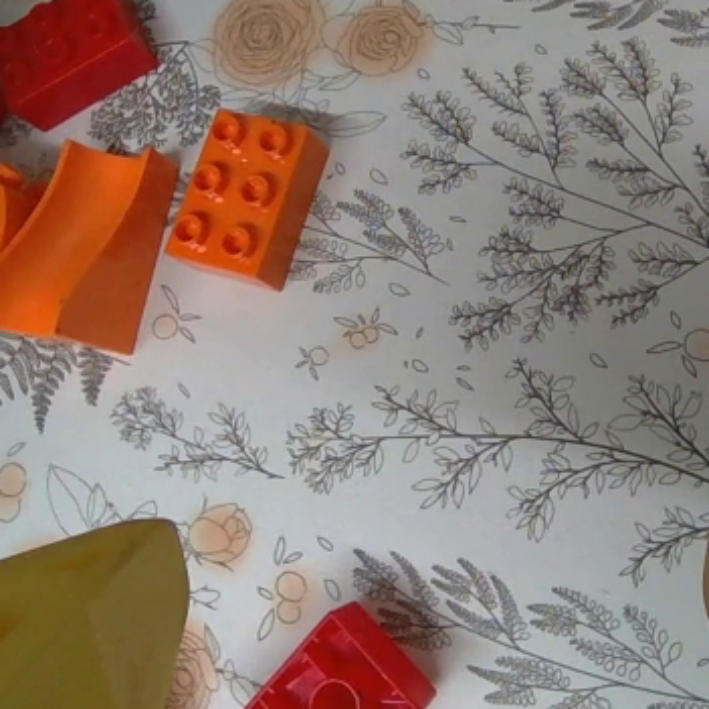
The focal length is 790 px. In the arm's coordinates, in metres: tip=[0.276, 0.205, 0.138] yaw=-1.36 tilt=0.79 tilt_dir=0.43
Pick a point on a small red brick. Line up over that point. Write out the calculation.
Small red brick: at (332, 687)
Where the gripper would land: (542, 531)
Gap right in the image ≈ -0.050 m
Gap up in the image ≈ -0.035 m
Image right, in the arm's axes = (cos(yaw), sin(yaw)) = (cos(-1.36), sin(-1.36)) = (0.209, -0.978)
Image up, in the arm's axes = (-sin(yaw), cos(yaw)) = (0.978, 0.209)
Move = gap right × image right + gap up × image up = -0.050 × (0.209, -0.978) + (-0.035) × (0.978, 0.209) = (-0.045, 0.042) m
Goal = tip + move = (0.276, 0.205) + (-0.045, 0.042) = (0.231, 0.247) m
Length of the move = √((-0.045)² + 0.042²) = 0.062 m
Lined up before the move (within 0.02 m)? 0.062 ≥ 0.02, so no
